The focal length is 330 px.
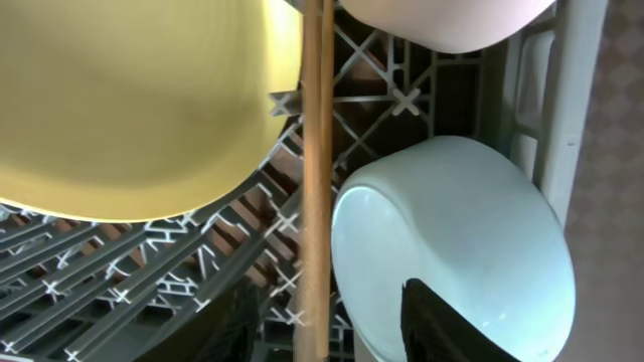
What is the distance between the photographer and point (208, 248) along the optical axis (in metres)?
0.262

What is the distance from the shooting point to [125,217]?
0.111 meters

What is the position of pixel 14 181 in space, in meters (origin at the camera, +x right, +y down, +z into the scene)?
(-0.082, 0.000, 0.085)

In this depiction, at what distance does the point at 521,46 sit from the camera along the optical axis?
135 mm

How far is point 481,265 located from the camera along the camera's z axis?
0.111 metres

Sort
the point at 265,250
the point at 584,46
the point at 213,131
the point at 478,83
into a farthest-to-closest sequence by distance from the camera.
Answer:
the point at 265,250 > the point at 478,83 > the point at 213,131 > the point at 584,46

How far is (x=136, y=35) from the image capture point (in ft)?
0.408

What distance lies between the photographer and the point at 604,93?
0.620 ft

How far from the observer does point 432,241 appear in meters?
0.115

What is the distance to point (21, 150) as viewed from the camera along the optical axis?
88mm

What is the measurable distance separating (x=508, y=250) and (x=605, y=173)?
0.475 feet

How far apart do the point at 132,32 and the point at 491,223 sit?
150 mm

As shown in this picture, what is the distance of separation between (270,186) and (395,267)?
0.129m

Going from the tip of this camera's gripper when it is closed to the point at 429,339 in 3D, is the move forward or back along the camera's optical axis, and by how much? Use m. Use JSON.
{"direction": "back", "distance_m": 0.024}

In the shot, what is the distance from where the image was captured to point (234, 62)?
0.169 metres

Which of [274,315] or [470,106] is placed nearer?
[470,106]

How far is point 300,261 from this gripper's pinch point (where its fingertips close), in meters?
0.164

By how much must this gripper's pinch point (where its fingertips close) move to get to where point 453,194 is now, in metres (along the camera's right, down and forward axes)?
(0.049, -0.029, 0.026)

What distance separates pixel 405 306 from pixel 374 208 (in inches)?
2.23

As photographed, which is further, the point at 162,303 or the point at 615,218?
the point at 162,303

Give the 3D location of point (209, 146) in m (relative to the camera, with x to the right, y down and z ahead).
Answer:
(-0.054, -0.017, 0.153)

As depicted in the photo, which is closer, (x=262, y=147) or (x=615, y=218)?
(x=262, y=147)

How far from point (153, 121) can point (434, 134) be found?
156mm

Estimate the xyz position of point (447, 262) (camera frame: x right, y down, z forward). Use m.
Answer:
(0.042, 0.028, 0.112)

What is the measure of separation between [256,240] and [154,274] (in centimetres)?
7.1

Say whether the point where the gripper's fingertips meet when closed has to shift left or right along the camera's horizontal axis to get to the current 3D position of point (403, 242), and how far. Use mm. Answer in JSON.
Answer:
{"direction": "right", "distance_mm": 31}

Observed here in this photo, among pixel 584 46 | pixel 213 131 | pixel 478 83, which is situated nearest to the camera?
pixel 584 46
